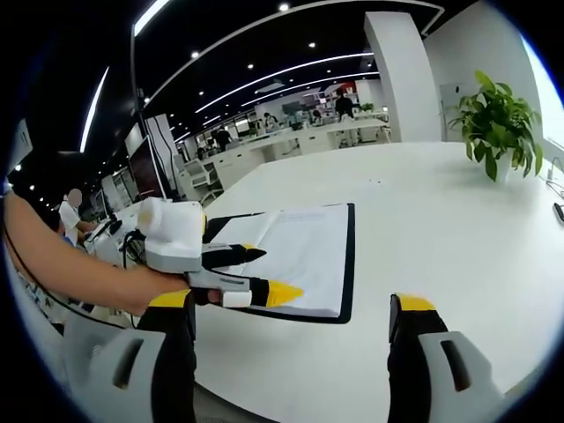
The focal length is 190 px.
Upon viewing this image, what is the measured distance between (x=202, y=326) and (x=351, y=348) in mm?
237

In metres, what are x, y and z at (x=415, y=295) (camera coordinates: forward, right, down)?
(0.199, 0.176, 0.112)

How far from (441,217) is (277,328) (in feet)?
1.275

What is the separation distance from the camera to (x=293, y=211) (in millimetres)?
497

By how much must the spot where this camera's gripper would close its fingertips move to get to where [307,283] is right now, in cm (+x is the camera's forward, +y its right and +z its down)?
(14.7, 2.3, 4.2)

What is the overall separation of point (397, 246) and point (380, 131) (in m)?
4.820

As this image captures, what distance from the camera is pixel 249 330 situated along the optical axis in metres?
0.233

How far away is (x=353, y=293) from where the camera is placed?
0.243 m

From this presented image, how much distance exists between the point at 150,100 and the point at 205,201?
8.471 ft

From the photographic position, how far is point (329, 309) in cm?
22.5

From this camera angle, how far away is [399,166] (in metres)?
0.598

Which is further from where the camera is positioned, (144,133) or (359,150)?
(359,150)

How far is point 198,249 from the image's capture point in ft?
0.557

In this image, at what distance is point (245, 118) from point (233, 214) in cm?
589.7

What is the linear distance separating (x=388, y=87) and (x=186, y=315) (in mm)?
3105

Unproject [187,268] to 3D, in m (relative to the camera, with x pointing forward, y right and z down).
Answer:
(0.168, -0.107, 0.055)

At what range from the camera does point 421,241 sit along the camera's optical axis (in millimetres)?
276

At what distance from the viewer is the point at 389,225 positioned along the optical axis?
346 mm

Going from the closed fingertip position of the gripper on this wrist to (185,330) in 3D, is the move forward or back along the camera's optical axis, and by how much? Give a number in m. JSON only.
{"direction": "back", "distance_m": 0.038}

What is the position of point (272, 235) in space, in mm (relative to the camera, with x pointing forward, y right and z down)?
(418, -38, 45)

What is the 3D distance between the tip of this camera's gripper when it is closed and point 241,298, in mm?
85

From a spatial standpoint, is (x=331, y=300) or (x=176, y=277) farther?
(x=331, y=300)

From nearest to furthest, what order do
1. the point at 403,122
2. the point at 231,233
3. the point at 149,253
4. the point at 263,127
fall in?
the point at 149,253
the point at 231,233
the point at 403,122
the point at 263,127

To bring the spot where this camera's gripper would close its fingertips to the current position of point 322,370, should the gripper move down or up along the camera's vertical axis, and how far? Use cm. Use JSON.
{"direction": "down", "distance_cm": 11.8}

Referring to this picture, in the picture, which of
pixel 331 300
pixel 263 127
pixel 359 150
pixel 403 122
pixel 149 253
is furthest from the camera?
pixel 263 127

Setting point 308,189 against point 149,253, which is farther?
point 308,189

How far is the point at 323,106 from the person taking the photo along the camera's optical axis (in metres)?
4.387
